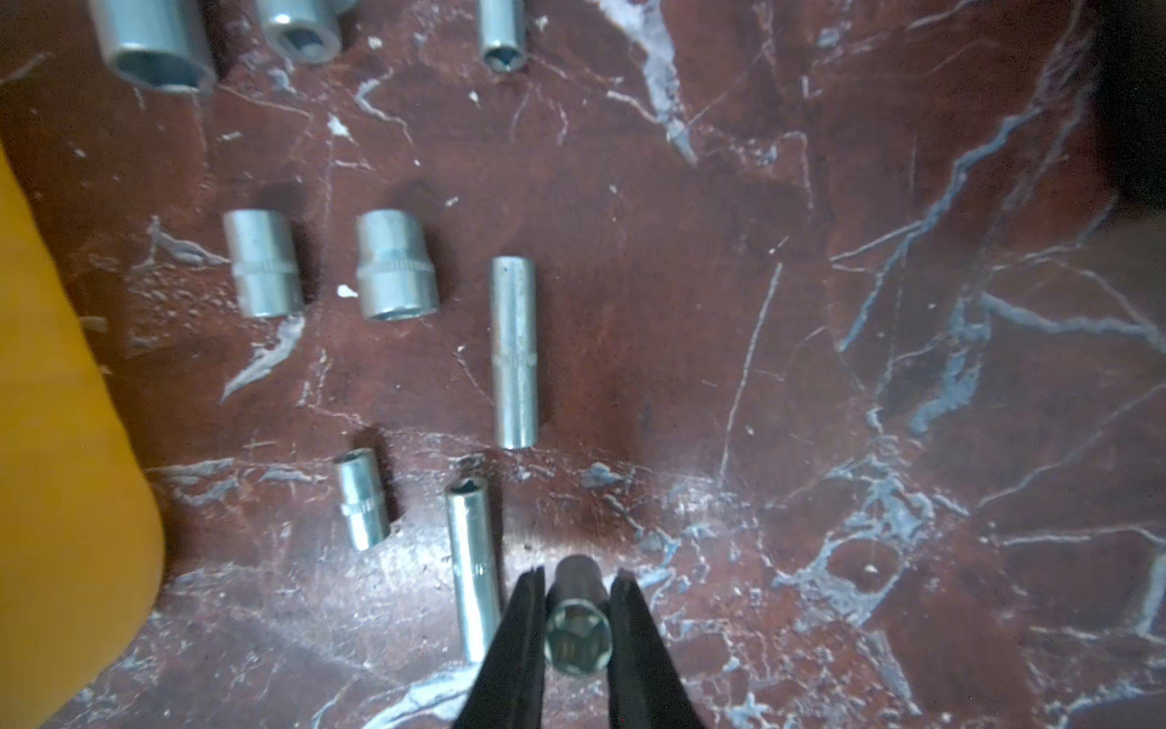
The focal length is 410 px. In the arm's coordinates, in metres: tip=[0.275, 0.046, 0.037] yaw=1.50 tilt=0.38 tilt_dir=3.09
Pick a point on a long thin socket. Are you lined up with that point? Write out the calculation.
Long thin socket: pixel (472, 568)
Spot straight below the gripper: (577, 532)
Gap right in the image ≈ -0.029 m
Gap up in the image ≈ -0.005 m
Image right, in the arm's axes = (cos(yaw), sin(yaw)) = (cos(1.50), sin(1.50)) = (0.071, 0.997)
Image up, in the arm's axes = (-sin(yaw), cos(yaw)) = (-0.997, 0.071)
Move = gap right * image right + gap up * image up = -0.029 * (0.071, 0.997) + (-0.005) * (-0.997, 0.071) = (0.003, -0.029) m
New position = tip + move = (0.275, 0.046) + (0.003, -0.029) = (0.278, 0.017) m
Length of the move = sqrt(0.003^2 + (-0.029)^2) = 0.029 m
Lined up (within 0.02 m)? 0.029 >= 0.02, so no
